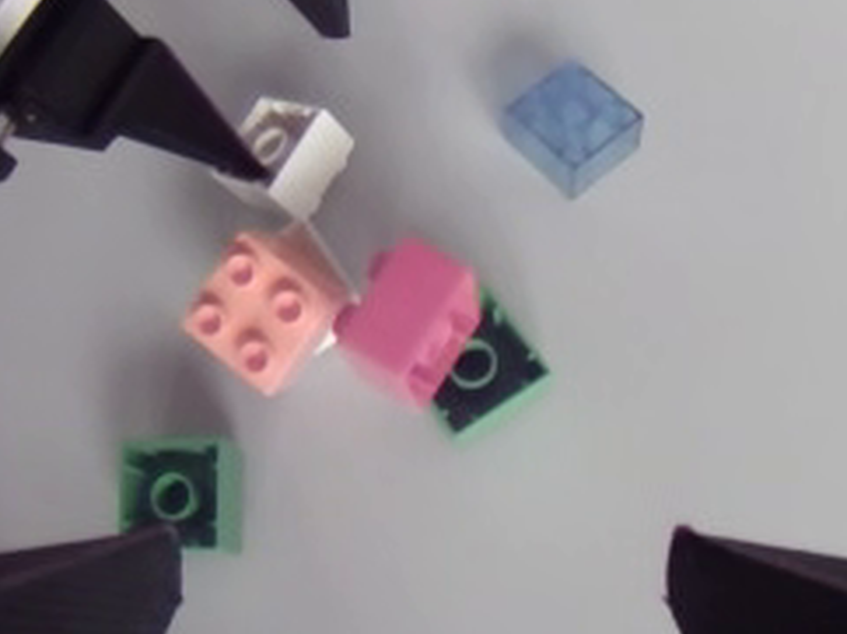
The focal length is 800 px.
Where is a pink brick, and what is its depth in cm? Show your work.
Pixel: (407, 331)
Endpoints: (372, 380), (446, 262)
Size in pixels = sqrt((446 - 372)^2 + (380 - 262)^2) = 139 px
Physical size: about 3.3 cm
Depth = focal length * physical size / size in pixels = 800 * 3.3 / 139 = 19.0 cm
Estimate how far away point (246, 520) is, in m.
0.227
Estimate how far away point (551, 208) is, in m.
0.249
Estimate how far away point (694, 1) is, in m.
0.272
